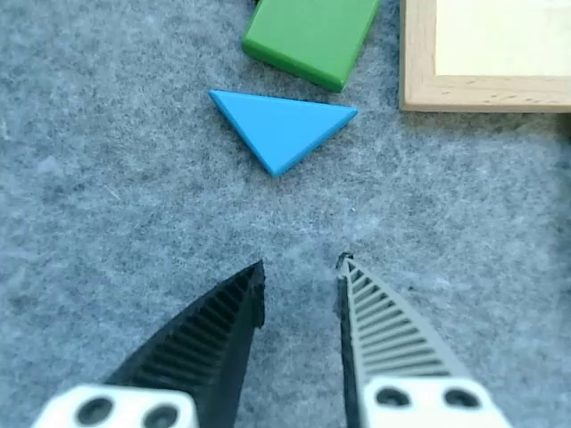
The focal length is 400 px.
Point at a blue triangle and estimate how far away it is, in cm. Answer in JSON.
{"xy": [284, 129], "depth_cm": 12.2}
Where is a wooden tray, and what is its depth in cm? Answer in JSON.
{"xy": [464, 94], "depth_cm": 12.2}
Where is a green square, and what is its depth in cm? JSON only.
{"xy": [312, 37], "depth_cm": 12.2}
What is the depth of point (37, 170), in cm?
12.9
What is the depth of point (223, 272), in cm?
12.6
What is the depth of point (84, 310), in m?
0.126
